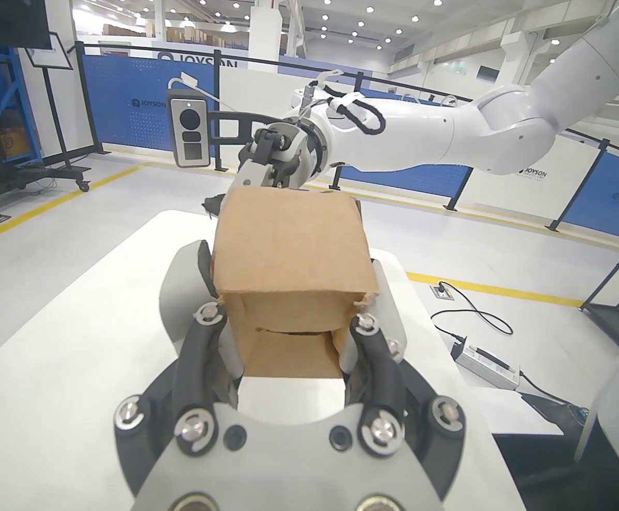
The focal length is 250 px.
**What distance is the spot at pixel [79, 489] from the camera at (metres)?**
0.16 m.

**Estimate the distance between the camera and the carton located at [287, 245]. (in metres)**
0.11 m.

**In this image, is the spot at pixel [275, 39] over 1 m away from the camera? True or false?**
True.

